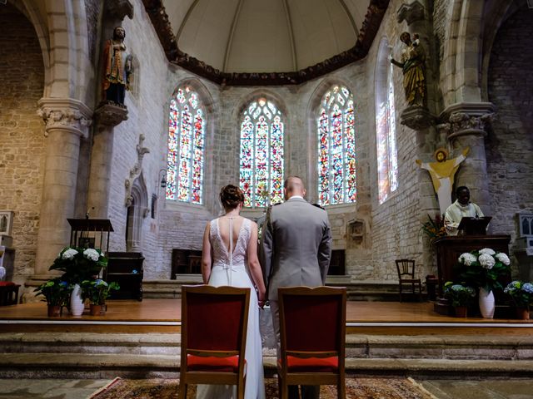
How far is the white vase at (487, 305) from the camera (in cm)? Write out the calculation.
Endpoints: (486, 288), (486, 318)
Physical size ~ 39.0 cm
Apparent size = 318 - 288 = 30 px
Focal length ~ 450 px
Distance from the camera = focal length * physical size / apparent size = 450 * 39.0 / 30 = 585.0 cm
